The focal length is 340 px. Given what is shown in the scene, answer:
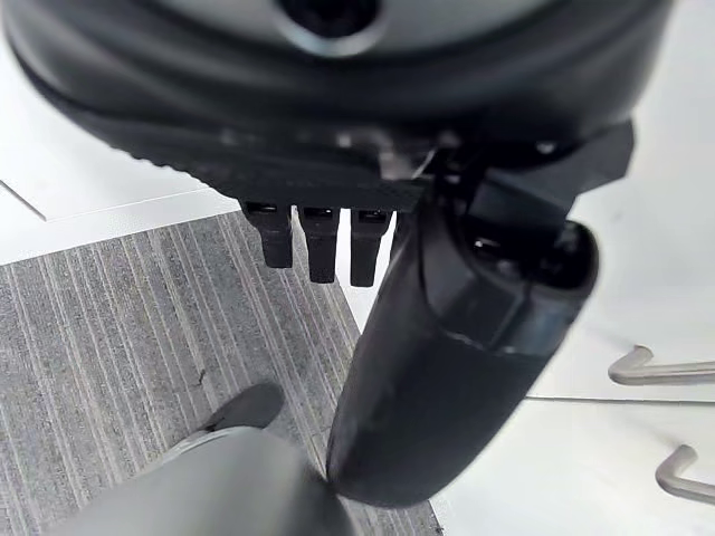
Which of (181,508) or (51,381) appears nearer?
(181,508)

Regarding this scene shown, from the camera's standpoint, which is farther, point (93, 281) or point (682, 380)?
point (93, 281)

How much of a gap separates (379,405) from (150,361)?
2.057 ft

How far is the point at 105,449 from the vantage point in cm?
51.4

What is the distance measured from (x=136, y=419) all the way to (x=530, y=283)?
662 mm

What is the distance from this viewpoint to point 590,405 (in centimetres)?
22.2

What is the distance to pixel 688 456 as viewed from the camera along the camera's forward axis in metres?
0.169

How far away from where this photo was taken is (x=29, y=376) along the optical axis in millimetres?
513

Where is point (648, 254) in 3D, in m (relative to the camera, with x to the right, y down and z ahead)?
(0.127, -0.012, 0.156)

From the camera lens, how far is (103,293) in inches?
22.18

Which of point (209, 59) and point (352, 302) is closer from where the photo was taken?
point (209, 59)

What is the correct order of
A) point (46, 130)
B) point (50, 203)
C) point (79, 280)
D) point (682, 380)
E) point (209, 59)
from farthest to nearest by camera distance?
point (79, 280) → point (50, 203) → point (46, 130) → point (682, 380) → point (209, 59)

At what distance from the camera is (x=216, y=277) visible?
61.5 cm

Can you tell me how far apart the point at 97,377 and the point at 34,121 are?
1.245 feet

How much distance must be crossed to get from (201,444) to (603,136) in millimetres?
136

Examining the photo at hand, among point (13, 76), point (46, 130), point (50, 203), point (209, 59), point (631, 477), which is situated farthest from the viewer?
point (50, 203)

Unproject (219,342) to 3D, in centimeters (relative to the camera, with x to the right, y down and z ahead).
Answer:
(-26.8, 10.7, 59.0)

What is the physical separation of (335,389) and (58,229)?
50.9 centimetres

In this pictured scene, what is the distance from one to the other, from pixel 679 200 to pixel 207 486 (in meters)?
0.199

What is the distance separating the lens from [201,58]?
0.132 ft

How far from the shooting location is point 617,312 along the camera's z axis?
18.1 cm

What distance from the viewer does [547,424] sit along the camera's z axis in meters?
0.272

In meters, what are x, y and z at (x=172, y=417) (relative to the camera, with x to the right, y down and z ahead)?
(-0.323, 0.220, 0.546)
